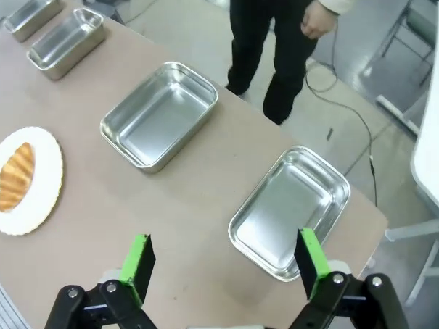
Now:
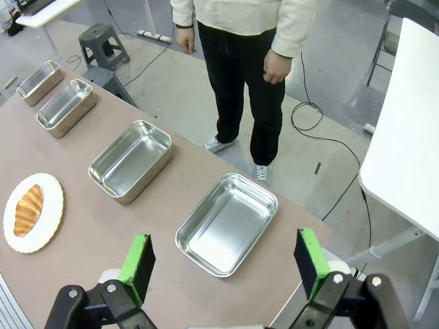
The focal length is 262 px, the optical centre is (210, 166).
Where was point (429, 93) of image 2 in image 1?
out of view
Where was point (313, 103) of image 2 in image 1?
[328, 65]
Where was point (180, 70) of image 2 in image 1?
[187, 12]
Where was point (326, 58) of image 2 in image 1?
[343, 21]
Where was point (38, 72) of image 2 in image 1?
[31, 3]
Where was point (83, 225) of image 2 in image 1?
[91, 200]
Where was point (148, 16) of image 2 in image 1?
out of view
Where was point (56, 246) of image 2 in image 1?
[55, 227]
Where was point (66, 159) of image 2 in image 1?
[65, 109]
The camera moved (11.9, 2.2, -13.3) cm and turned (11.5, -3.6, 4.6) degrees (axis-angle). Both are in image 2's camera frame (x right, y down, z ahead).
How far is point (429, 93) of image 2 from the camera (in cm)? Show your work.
Same point in image 1: out of view, so can't triangulate
Depth ≈ 66.2 cm
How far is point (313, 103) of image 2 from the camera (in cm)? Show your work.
Same point in image 1: (328, 65)
Lens distortion: too large to triangulate
Depth ≈ 181.6 cm
